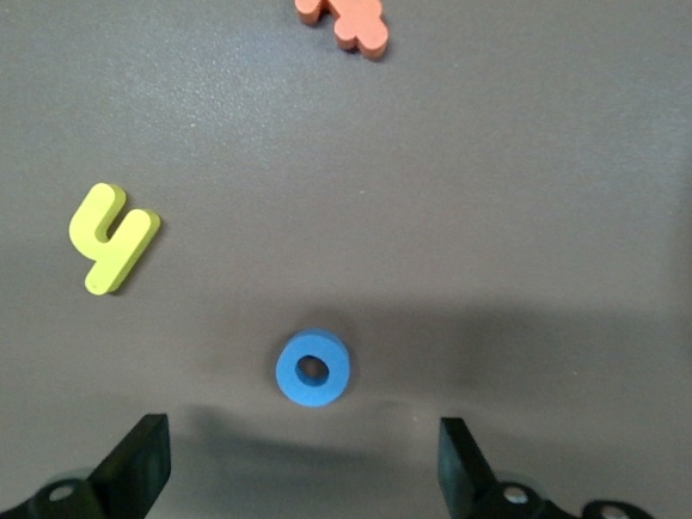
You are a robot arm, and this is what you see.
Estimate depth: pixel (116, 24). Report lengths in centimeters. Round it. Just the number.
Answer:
15
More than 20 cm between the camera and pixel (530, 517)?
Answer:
No.
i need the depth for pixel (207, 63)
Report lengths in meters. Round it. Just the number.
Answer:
0.15
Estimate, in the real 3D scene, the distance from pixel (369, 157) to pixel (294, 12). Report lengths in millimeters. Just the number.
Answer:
53
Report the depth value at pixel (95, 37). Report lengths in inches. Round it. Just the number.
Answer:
6
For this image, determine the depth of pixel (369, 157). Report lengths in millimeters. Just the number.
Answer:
155
